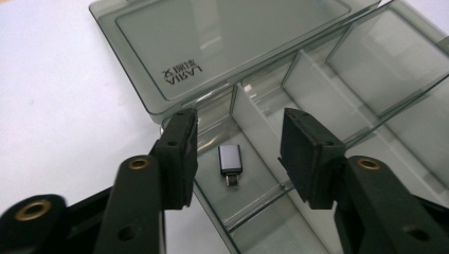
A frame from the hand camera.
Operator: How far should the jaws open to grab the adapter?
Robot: 1.4 centimeters
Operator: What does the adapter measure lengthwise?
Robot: 2.6 centimeters
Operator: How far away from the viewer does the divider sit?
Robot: 14.5 centimeters
